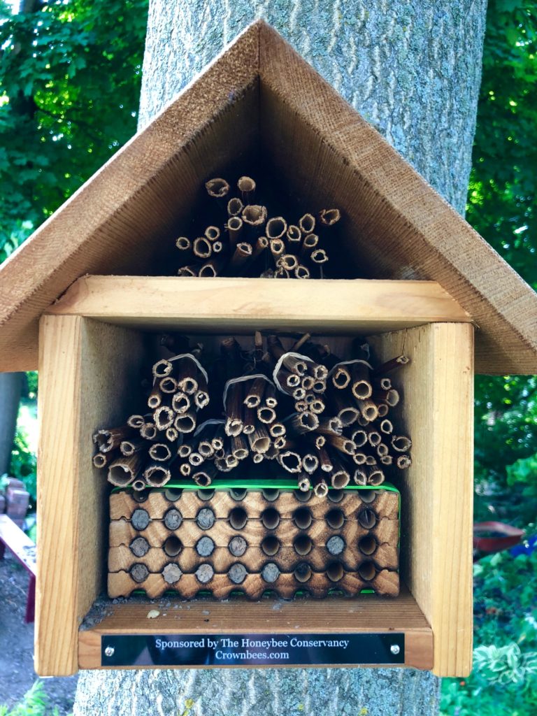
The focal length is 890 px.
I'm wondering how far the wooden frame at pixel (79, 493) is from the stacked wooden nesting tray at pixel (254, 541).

approx. 4.3 inches

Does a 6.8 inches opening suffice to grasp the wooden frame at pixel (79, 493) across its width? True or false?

false

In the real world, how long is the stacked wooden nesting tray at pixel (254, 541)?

approx. 6.8 inches

